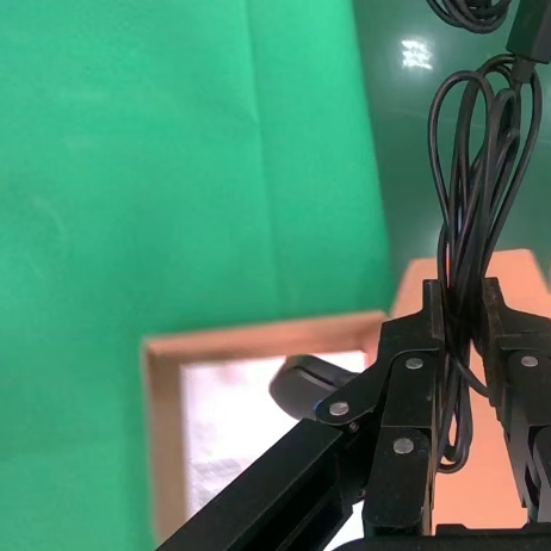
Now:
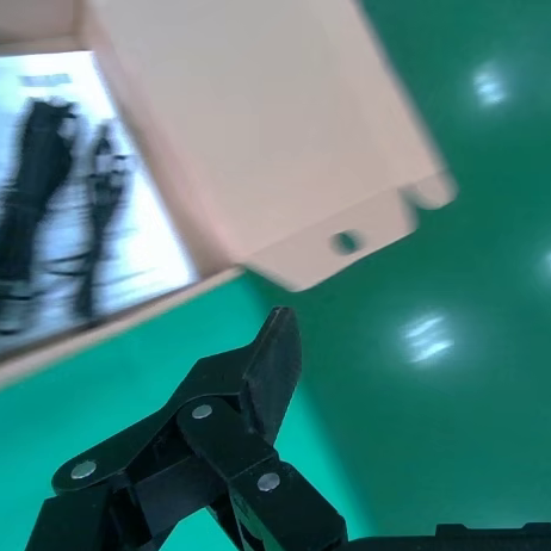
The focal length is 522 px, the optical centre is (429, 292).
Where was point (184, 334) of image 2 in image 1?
out of view
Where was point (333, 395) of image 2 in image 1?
out of view
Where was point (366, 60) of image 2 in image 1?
out of view
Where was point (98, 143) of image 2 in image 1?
hidden
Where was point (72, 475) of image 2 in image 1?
on the gripper
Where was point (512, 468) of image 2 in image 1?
out of view
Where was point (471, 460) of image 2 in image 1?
out of view
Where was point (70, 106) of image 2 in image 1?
hidden
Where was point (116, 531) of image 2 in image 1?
on the gripper
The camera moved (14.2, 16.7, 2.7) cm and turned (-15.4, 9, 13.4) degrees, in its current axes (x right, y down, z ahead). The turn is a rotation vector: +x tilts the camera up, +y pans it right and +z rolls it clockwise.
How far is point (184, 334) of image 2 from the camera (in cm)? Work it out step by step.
Match in image 1: out of view, so can't triangulate
Depth ~ 41.9 cm
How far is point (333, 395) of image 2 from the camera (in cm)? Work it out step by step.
Match in image 1: out of view, so can't triangulate
Depth ~ 48.5 cm
